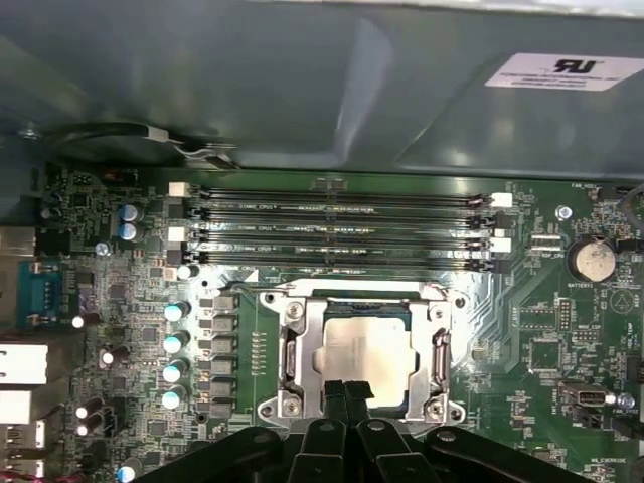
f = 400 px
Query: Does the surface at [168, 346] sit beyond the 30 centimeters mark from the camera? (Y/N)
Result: N.
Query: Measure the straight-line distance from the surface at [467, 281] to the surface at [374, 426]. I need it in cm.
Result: 10.7 centimeters.
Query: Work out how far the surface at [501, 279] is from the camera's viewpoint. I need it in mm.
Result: 200 millimeters.
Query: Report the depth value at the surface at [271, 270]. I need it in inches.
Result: 7.7 inches.
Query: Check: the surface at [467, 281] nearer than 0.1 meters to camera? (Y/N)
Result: N.
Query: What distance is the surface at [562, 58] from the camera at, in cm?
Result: 8.3 centimeters.
